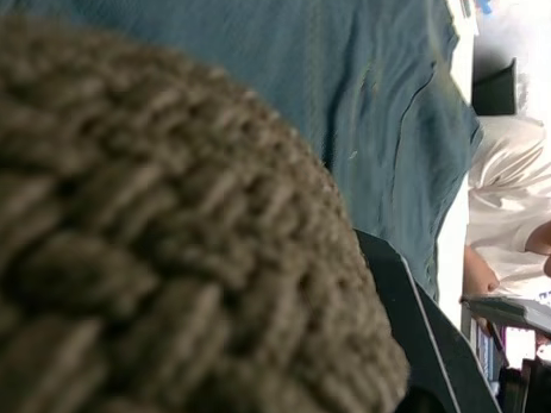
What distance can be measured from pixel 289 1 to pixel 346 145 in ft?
0.239

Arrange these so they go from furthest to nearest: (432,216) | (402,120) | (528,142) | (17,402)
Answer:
(528,142) > (432,216) > (402,120) > (17,402)

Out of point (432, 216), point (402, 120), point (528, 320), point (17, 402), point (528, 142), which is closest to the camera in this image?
point (17, 402)

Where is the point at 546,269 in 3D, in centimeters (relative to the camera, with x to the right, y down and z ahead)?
(51.0, 11.8, 84.3)

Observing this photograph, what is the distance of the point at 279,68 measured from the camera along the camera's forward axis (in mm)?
188

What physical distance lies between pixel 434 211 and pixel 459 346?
348 mm

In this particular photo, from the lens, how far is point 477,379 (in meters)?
0.063

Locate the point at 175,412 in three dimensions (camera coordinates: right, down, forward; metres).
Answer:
(-0.009, 0.019, 0.043)

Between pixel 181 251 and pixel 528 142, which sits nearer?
pixel 181 251

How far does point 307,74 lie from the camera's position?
207mm

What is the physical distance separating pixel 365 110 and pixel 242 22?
0.109 m

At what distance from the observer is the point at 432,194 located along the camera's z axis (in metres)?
0.392

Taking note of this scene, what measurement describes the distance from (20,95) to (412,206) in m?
0.316

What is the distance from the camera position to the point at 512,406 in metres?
0.240

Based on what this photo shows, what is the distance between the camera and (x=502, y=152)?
2.920 ft

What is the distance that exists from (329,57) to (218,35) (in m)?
0.082

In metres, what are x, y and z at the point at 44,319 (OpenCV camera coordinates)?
(-0.021, 0.010, 0.043)

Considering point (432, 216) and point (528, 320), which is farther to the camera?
point (432, 216)

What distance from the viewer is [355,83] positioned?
24.4 cm

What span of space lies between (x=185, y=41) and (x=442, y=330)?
11.1 cm

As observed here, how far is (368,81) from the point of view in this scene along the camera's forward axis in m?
0.261

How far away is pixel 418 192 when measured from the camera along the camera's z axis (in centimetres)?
35.4

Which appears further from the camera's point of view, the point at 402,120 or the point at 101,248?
the point at 402,120
